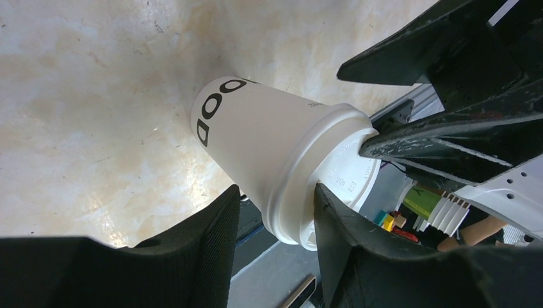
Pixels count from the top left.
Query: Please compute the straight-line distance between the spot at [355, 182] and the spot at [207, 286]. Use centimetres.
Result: Around 11 cm, point to point.
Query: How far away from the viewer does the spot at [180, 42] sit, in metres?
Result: It's 0.18 m away.
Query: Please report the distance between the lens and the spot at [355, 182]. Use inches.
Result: It's about 7 in away.
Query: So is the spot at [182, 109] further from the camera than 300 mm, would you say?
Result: No.
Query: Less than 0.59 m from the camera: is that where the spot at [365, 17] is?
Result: Yes.
